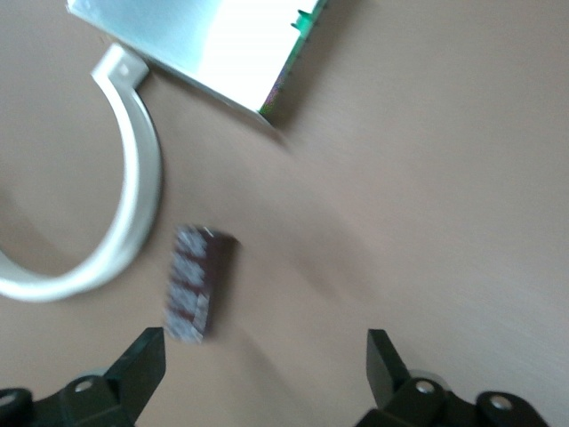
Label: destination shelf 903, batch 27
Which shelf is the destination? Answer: The destination is shelf 903.
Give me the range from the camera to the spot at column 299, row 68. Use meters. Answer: 0.201m
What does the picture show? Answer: A black two-fingered gripper is open above a beige surface with a curved silvery-white piece, a small dark patterned block and part of a shiny box-like object.
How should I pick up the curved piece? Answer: Grip it across its narrow band and lift it slowly so it doesn't swing or slip.
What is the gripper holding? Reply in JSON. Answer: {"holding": null}
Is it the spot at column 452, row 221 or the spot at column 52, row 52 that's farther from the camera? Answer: the spot at column 52, row 52
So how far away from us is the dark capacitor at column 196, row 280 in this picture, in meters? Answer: 0.191m
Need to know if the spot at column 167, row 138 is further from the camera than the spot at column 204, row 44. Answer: yes
